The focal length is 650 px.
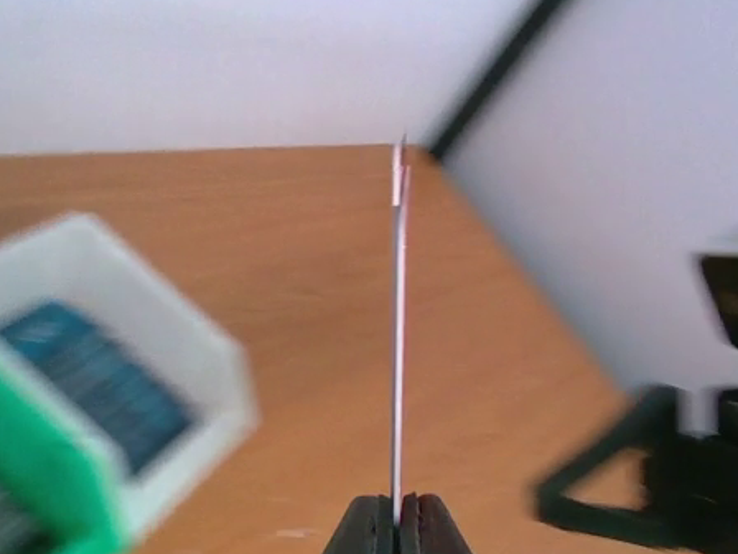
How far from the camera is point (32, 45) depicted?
19.29 inches

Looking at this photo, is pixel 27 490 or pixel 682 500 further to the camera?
pixel 27 490

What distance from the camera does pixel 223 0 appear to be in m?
0.56

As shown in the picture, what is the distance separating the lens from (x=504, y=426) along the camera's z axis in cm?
63.6

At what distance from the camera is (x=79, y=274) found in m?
0.46

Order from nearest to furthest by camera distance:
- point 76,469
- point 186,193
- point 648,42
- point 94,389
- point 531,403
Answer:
point 76,469, point 94,389, point 186,193, point 531,403, point 648,42

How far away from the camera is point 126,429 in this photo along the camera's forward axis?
418 millimetres

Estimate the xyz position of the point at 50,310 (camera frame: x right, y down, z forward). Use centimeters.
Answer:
(-21.9, 2.3, 44.5)

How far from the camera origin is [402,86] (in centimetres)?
82.6

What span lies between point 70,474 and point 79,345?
12.3 centimetres

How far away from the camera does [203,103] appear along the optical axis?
2.112ft

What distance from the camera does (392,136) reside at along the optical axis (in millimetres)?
906

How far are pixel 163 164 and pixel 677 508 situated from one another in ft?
1.77

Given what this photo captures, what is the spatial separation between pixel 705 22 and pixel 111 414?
71.9cm

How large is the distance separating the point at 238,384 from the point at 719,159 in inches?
23.47

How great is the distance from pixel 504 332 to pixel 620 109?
31.1cm

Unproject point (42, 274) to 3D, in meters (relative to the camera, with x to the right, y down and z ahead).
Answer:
(-0.220, -0.001, 0.437)

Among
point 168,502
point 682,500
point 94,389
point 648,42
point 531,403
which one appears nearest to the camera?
point 682,500

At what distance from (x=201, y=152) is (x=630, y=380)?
0.59 metres

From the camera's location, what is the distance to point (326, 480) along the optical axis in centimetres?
49.1

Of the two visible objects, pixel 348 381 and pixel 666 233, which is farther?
pixel 666 233

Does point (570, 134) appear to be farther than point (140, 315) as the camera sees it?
Yes

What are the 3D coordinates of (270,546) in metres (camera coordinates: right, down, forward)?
(-0.067, 0.184, 0.434)
